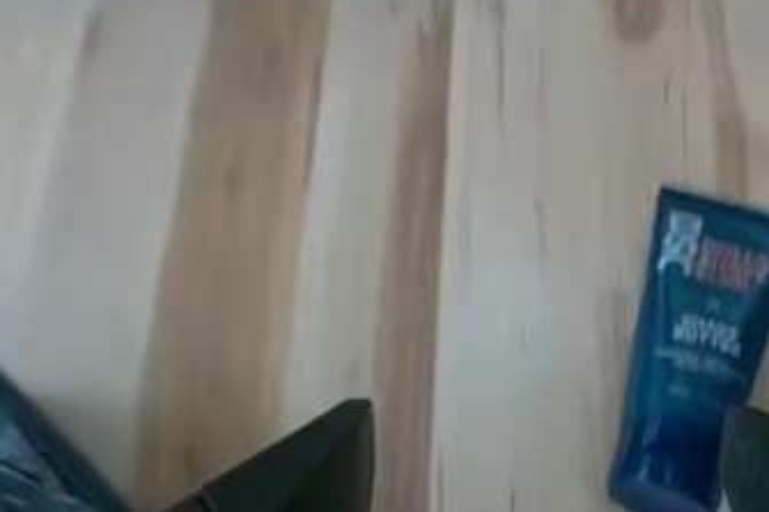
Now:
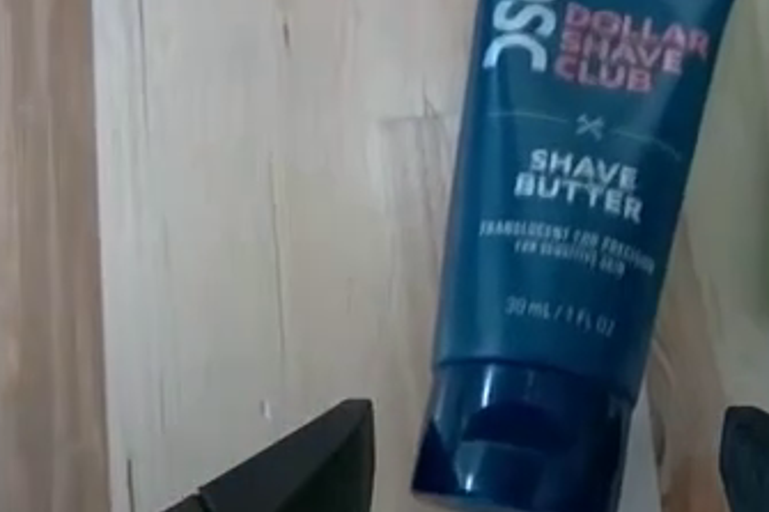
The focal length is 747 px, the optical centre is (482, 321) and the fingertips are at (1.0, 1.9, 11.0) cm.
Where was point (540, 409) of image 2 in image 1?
[680, 442]
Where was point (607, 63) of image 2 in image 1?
[725, 272]
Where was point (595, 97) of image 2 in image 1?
[717, 290]
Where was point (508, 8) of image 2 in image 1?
[671, 237]
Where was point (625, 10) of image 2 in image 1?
[736, 244]
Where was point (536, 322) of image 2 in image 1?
[681, 398]
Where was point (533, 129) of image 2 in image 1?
[682, 304]
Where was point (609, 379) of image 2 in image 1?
[716, 432]
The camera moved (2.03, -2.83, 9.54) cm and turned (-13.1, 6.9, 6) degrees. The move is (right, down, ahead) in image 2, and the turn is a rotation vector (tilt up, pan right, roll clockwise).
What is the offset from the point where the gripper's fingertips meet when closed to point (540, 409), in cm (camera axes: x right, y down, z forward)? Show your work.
Same point in image 1: (680, 442)
Lens distortion: small
Without the rotation = (680, 442) rotated by (13.1, -6.9, -6) degrees = (587, 253)
Shift in y = 253 − 409 = -156 px
Pixels from centre = 253 − 321 = -68 px
Depth = (focal length × move down − pixels from centre × move ahead) ÷ shift = (747 × (-2.83) − (-68) × 9.54) ÷ (-156) = (-2114.01 − (-648.72)) ÷ (-156) = -1465.29 ÷ (-156) = 9.4 cm
Right of the camera = (x − centre x) × depth ÷ focal length = (540 − 482) × 9.4 ÷ 747 = 0.7 cm
Down from the camera = (y − centre y) × depth ÷ focal length = (409 − 321) × 9.4 ÷ 747 = 1.1 cm
From the fingertips = (right, down, depth) − fingertips = (0.7, 1.1, 9.4) − (1.0, 1.9, 11.0) = (-0.3, -0.8, -1.6) cm
Would closing now pinch that exact spot? maybe
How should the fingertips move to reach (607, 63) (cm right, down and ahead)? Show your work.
Same point in image 1: (725, 272)
Lens distortion: small
Without the rotation = (725, 272) rotated by (13.1, -6.9, -6) degrees = (622, 78)
Shift in x = 622 − 607 = 15 px
Pixels from centre = 622 − 482 = 140 px
Depth = (focal length × move right − pixels from centre × move ahead) ÷ shift = (747 × 2.03 − 140 × 9.54) ÷ 15 = (1516.41 − 1335.6) ÷ 15 = 180.81 ÷ 15 = 12.1 cm
Right of the camera = (x − centre x) × depth ÷ focal length = (607 − 482) × 12.1 ÷ 747 = 2.0 cm
Down from the camera = (y − centre y) × depth ÷ focal length = (63 − 321) × 12.1 ÷ 747 = -4.2 cm
From the fingertips = (right, down, depth) − fingertips = (2.0, -4.2, 12.1) − (1.0, 1.9, 11.0) = (1.0, -6.1, 1.1) cm
Would closing now pinch that exact spot? no
